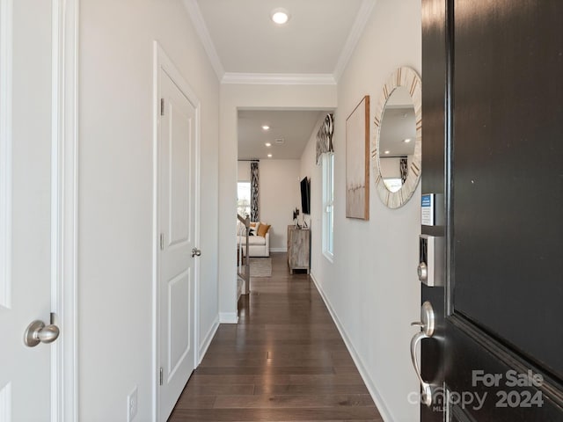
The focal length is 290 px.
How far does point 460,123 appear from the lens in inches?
24.4

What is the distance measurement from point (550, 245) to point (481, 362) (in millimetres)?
271

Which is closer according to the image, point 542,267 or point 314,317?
point 542,267

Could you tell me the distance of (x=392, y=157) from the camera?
65.7 inches

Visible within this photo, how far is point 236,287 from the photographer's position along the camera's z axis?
3.25 m

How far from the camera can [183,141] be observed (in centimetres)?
195

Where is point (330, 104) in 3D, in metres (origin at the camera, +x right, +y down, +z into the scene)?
(0.54, -1.17, 3.18)

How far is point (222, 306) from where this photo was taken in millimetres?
3184

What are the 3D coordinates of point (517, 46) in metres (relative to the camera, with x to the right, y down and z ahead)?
(0.38, -0.27, 0.47)

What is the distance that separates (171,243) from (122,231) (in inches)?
21.8

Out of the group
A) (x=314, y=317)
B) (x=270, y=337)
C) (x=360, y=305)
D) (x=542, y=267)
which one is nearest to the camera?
(x=542, y=267)

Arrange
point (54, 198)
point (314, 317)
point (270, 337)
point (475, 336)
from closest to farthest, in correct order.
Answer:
point (475, 336) → point (54, 198) → point (270, 337) → point (314, 317)

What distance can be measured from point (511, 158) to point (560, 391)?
35cm

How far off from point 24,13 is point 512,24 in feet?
3.37

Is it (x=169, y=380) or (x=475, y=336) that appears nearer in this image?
(x=475, y=336)

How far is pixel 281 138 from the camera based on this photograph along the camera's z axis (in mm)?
5820

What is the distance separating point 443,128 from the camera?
68cm

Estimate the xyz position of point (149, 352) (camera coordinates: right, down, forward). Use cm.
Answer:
(-66, 71, 146)

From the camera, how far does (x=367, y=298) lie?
6.84 ft

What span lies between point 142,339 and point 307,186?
505cm

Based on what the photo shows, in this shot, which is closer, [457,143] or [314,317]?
[457,143]

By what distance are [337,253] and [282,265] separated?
10.6 feet

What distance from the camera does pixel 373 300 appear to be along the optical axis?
1949 millimetres
